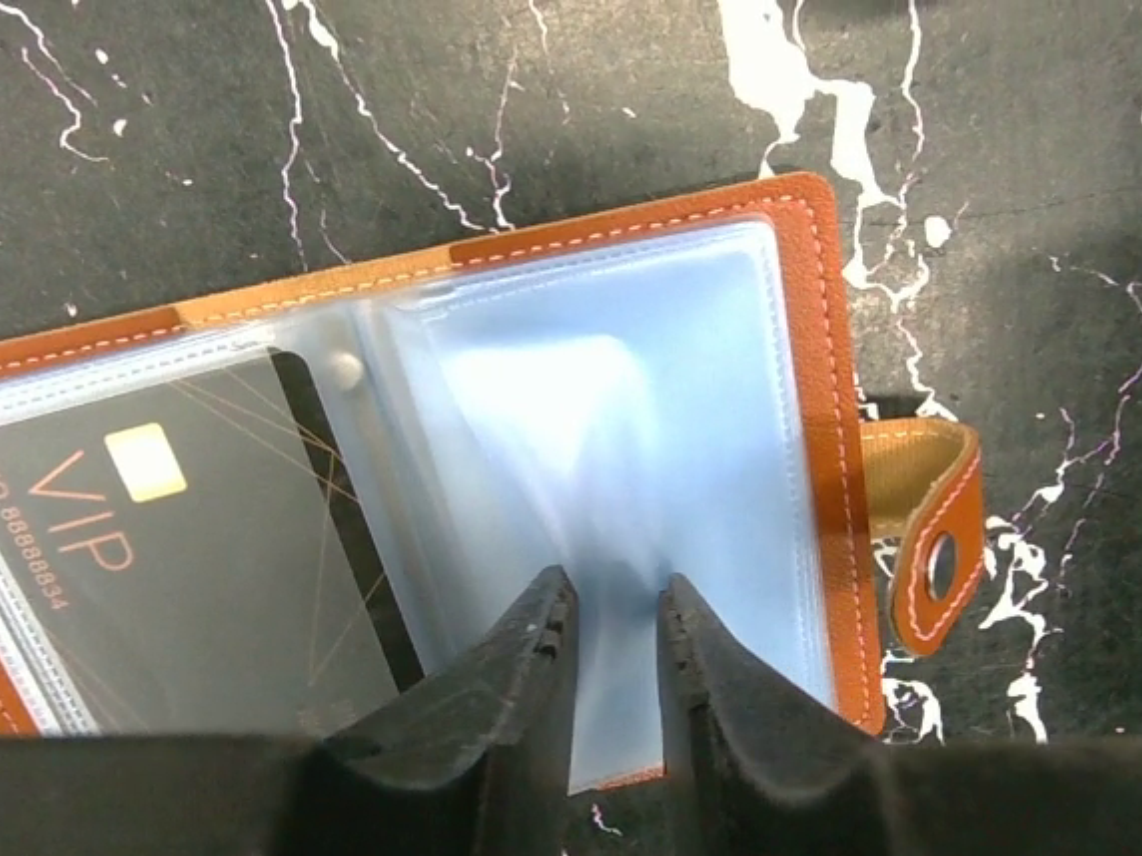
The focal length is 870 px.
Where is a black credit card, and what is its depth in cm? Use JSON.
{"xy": [164, 497], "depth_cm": 13.7}
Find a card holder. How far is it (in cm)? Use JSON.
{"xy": [222, 497], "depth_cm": 13.8}
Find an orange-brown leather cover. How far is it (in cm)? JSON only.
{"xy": [793, 198], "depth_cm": 13.1}
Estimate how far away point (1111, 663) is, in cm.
16.5
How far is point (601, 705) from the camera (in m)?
0.157
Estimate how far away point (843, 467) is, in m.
0.145
